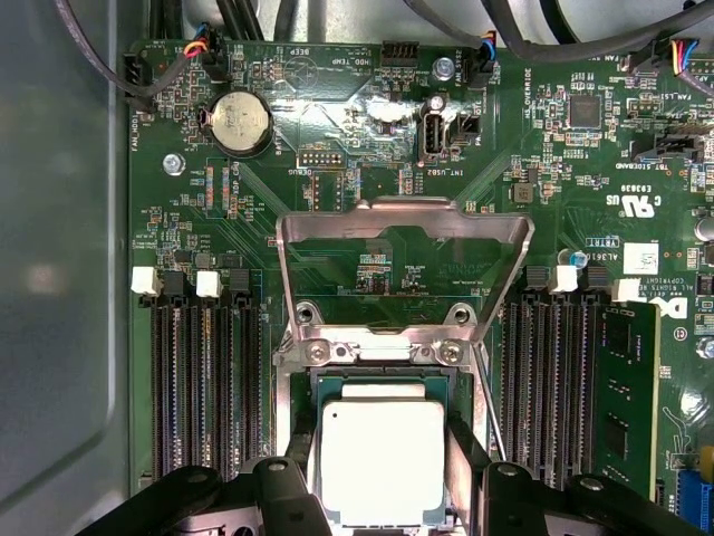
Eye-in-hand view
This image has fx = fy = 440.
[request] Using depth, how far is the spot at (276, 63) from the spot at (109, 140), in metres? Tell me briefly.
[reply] The spot at (276, 63) and the spot at (109, 140) are 0.063 meters apart.
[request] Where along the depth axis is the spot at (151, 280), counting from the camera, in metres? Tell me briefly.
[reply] Seen from the camera, the spot at (151, 280) lies at a depth of 0.139 meters.
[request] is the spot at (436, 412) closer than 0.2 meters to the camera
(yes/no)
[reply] Yes
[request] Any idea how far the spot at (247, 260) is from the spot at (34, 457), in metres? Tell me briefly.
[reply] A string stretched from the spot at (247, 260) to the spot at (34, 457) would measure 0.082 meters.
